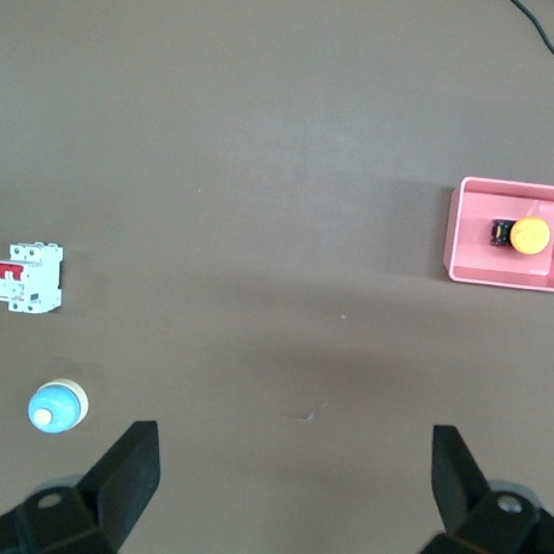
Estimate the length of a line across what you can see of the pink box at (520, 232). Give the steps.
Real size ≈ 11.4 cm
Opposite edges: (515, 286), (526, 184)
Size in pixels = √((526 - 515)² + (286 - 184)²) = 103 px
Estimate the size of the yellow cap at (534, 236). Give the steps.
Real size ≈ 3.9 cm
Opposite edges: (510, 236), (549, 236)
Size in pixels = 549 - 510 = 39 px
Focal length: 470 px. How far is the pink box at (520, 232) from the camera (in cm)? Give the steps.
Depth = focal length × real size / size in pixels = 470 × 11.4 / 103 = 52.0 cm
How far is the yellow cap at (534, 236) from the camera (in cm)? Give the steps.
Depth = focal length × real size / size in pixels = 470 × 3.9 / 39 = 47.0 cm
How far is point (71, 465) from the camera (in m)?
0.601
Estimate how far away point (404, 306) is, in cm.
56.6
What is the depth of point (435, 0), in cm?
52.4
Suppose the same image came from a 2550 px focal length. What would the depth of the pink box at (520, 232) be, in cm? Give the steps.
Depth = focal length × real size / size in pixels = 2550 × 11.4 / 103 = 282.2 cm
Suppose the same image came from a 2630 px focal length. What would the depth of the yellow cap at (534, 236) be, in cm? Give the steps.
Depth = focal length × real size / size in pixels = 2630 × 3.9 / 39 = 263.0 cm
